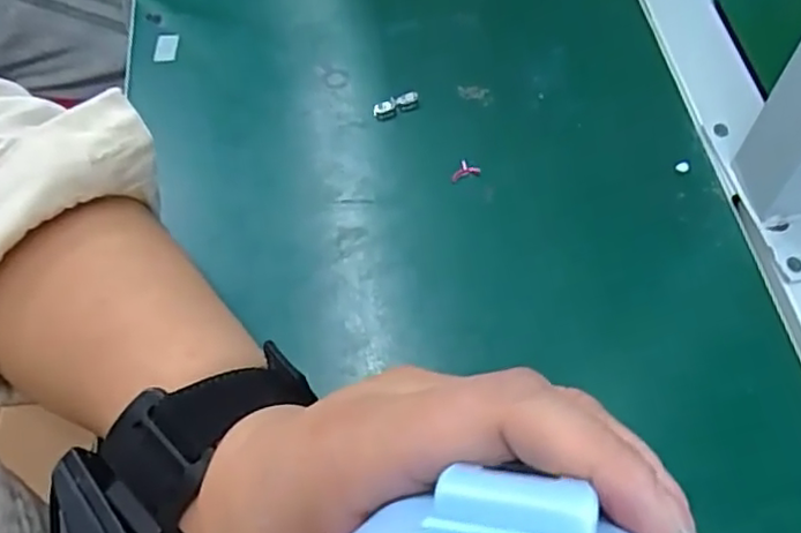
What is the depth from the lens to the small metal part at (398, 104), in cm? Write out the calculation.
Opposite edges: (372, 115), (419, 98)
Real size across the line of sight ≈ 2.6 cm
Size in pixels = √((419 − 372)² + (115 − 98)²) = 50 px
Focal length ≈ 700 px
Depth = focal length × real size / size in pixels = 700 × 2.6 / 50 = 36.4 cm
